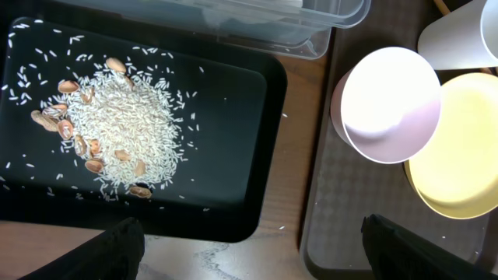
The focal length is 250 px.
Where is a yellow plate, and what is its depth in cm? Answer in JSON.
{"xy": [452, 170], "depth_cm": 33.3}
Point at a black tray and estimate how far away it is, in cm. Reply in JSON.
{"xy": [237, 111], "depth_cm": 27.7}
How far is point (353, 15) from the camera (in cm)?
18.5
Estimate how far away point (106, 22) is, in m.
0.236
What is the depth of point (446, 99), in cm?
31.8
